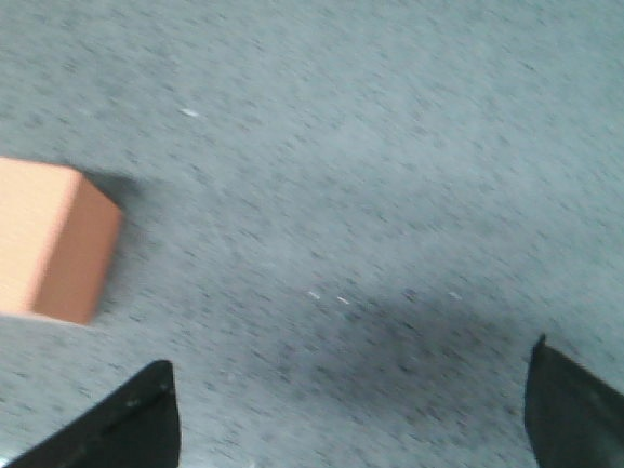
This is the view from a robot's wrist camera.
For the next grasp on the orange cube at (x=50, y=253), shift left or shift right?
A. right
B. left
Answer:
B
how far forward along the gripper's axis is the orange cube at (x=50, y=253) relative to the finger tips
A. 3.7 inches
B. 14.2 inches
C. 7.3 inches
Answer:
A
